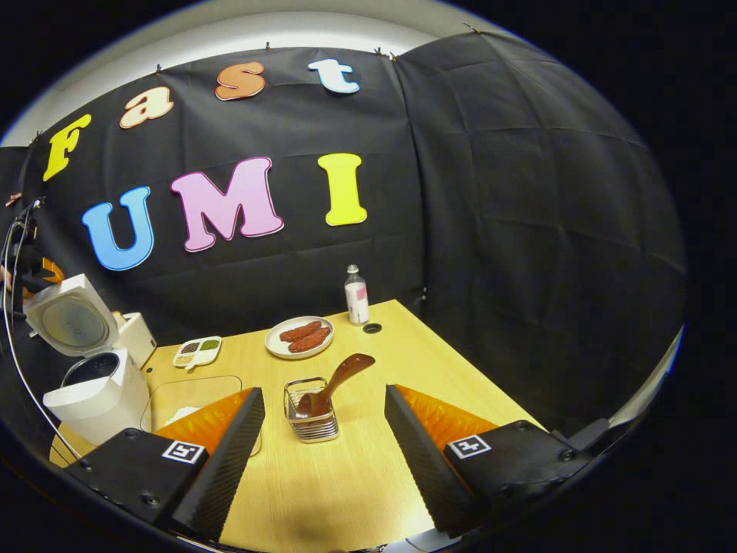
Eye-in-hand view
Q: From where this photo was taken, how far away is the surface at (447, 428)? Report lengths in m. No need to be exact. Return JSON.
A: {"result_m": 0.09}
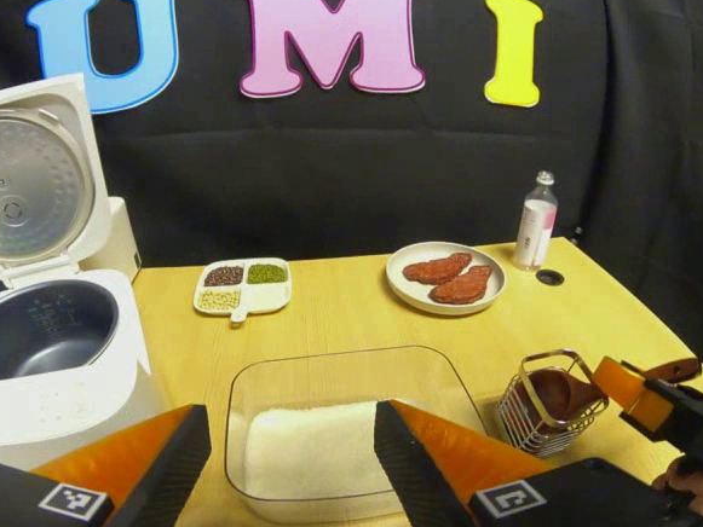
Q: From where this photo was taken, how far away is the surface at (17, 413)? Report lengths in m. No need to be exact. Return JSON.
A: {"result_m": 0.17}
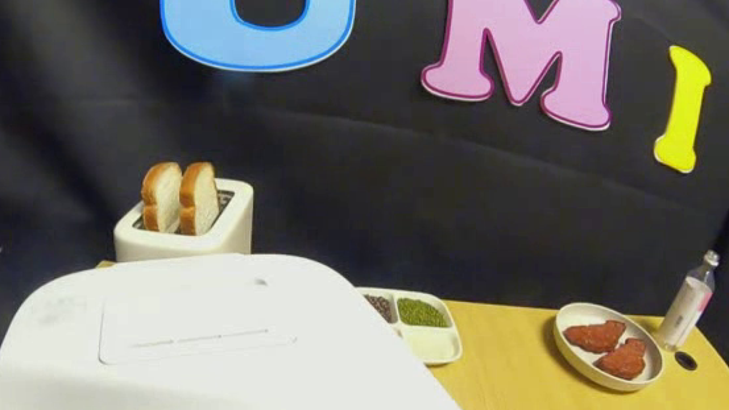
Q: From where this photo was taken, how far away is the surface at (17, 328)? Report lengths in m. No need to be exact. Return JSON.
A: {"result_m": 0.17}
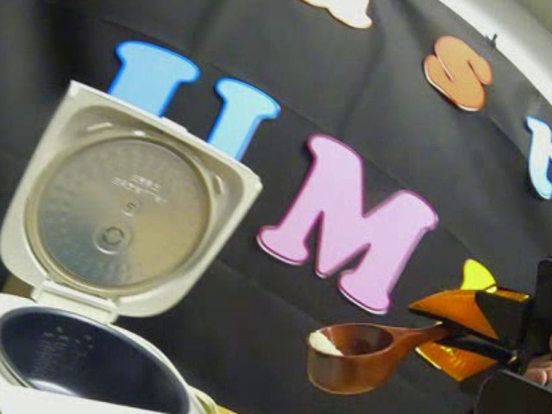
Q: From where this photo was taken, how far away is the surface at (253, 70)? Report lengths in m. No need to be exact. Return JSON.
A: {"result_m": 0.88}
